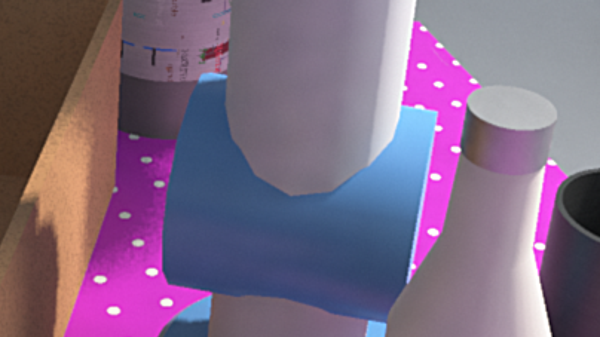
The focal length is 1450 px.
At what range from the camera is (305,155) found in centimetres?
56.5

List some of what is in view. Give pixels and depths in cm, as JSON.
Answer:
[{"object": "bottle", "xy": [473, 311], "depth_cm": 49.3}]

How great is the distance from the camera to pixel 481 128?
46.8 cm

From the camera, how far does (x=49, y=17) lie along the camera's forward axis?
2.564 ft

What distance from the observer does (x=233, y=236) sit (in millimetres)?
583

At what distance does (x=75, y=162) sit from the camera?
689 millimetres

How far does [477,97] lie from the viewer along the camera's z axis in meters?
0.48

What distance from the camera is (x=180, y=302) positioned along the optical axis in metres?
0.75

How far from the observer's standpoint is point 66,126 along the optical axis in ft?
2.15
